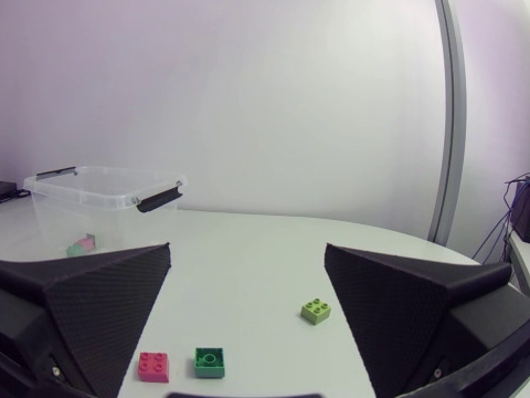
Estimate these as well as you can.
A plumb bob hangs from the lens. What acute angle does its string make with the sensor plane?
Approximately 15°.
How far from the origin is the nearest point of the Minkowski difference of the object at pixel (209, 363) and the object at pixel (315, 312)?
Approximately 13.7 cm.
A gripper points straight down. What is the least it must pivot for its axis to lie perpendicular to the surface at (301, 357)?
Approximately 0°.
